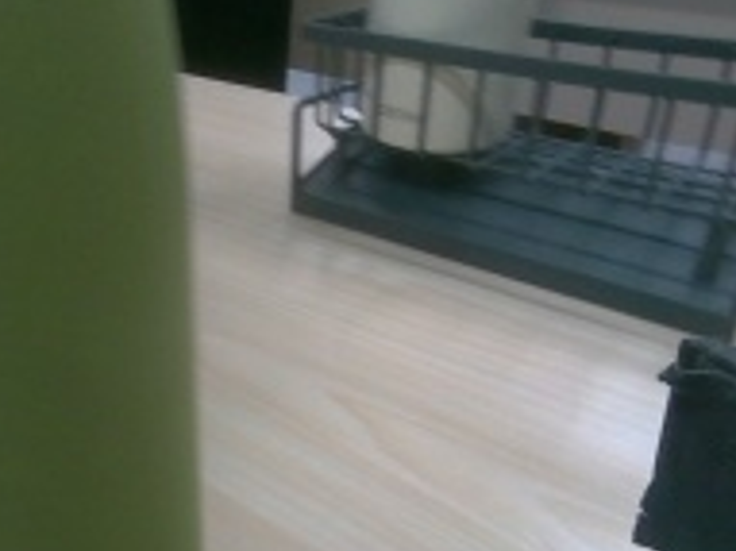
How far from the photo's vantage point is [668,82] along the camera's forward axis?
361 millimetres

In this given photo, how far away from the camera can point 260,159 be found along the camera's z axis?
0.555 meters

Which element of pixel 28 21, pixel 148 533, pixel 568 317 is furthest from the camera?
pixel 568 317

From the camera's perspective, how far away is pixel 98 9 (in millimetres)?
121

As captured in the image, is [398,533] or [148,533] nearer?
[148,533]

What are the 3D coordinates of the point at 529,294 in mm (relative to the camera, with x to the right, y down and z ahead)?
(72, 9, 410)

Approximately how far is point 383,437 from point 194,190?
0.830 feet

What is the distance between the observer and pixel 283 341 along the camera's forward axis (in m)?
0.352

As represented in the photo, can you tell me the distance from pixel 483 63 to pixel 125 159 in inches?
11.47

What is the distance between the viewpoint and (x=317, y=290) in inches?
15.58

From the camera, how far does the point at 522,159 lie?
18.47 inches

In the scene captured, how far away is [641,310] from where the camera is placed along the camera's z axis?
0.396 metres

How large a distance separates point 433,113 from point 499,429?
0.177 meters

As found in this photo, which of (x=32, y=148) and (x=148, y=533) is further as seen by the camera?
(x=148, y=533)

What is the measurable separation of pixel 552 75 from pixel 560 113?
1.523 metres

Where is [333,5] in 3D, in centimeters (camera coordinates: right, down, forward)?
(-8.5, -60.9, 194.3)

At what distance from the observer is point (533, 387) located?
1.108 feet

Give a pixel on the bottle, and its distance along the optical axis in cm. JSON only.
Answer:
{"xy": [1, 298], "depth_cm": 12.3}
